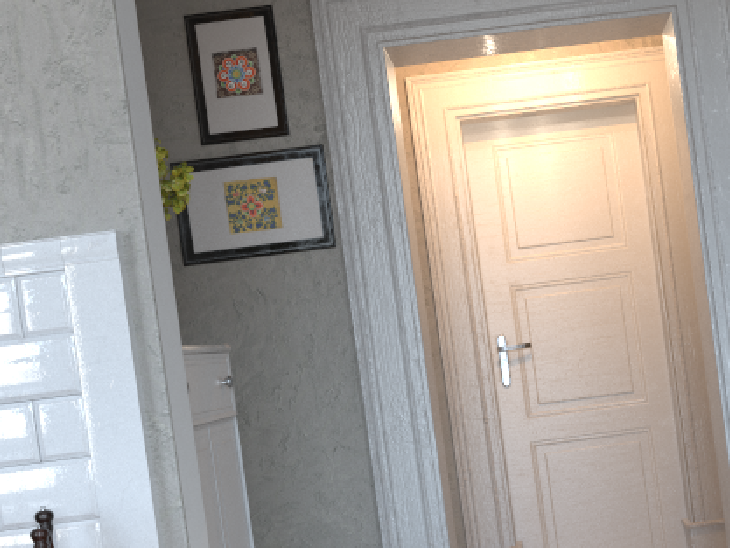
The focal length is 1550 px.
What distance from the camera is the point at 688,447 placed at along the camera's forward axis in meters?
6.66

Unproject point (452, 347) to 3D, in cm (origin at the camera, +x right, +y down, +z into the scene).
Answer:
(38, 32, 679)

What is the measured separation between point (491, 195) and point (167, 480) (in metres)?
4.08

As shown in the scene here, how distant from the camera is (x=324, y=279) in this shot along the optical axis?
16.6 ft

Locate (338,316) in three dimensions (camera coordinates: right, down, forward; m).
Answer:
(-0.08, 0.14, 5.03)

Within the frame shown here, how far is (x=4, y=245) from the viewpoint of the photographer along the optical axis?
3075mm

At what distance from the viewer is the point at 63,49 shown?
10.2ft

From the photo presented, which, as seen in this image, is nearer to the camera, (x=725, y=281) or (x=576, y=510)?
(x=725, y=281)

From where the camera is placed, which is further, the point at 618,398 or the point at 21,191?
the point at 618,398

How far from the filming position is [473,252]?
22.4ft

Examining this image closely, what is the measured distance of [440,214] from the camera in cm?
682

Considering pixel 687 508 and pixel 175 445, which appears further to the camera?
pixel 687 508

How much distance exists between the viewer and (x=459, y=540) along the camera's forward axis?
22.2 ft

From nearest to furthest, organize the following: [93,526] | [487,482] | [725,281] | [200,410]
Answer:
[93,526]
[200,410]
[725,281]
[487,482]

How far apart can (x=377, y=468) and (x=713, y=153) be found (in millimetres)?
1477

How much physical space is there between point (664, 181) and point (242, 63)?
2352mm

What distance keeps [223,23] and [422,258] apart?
1985 mm

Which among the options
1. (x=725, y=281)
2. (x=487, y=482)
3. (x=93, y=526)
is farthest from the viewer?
(x=487, y=482)

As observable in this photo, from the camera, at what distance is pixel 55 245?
121 inches

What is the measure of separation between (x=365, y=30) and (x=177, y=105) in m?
0.64

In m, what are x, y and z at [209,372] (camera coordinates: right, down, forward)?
(-0.36, 0.23, 3.67)

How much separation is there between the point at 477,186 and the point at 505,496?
1388 millimetres

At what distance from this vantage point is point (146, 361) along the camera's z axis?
308 centimetres
